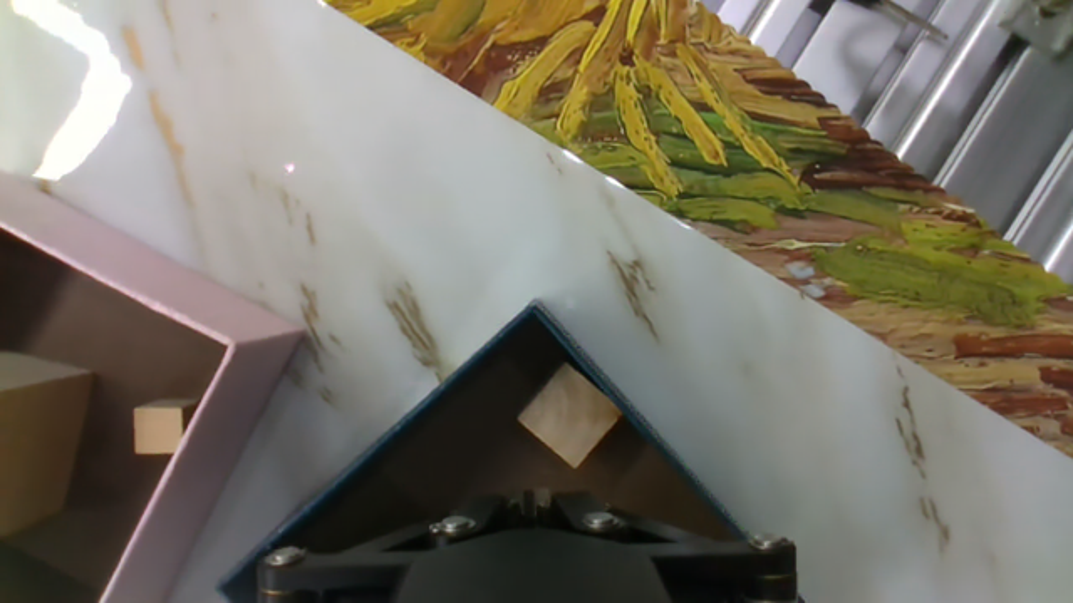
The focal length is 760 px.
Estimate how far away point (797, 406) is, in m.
0.33
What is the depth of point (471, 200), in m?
0.33
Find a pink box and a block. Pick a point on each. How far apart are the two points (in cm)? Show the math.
Pink box: pixel (88, 245), depth ≈ 28.0 cm
Block: pixel (46, 386), depth ≈ 29.5 cm
Offset in the image plane ≈ 5.9 cm
Depth offset = 29.5 - 28.0 = 1.5 cm
Straight-line distance = √(offset in the image plane² + depth offset²) = √(5.9² + 1.5²) = 6.1 cm
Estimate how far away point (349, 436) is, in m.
0.33
